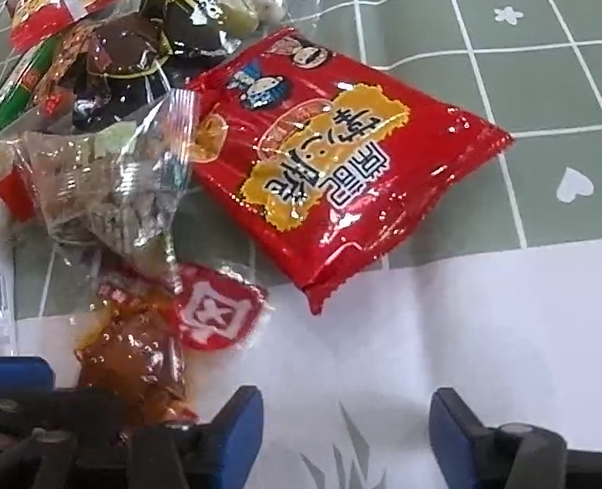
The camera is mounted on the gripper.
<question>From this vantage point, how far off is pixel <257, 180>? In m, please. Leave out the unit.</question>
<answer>0.194</answer>
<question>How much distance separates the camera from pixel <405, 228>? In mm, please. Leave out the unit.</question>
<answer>176</answer>
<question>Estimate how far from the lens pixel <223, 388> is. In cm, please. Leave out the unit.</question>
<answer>18.2</answer>
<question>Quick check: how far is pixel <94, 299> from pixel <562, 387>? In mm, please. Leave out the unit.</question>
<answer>170</answer>
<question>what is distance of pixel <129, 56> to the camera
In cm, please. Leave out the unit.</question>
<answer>22.8</answer>
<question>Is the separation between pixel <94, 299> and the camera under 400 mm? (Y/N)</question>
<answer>Y</answer>
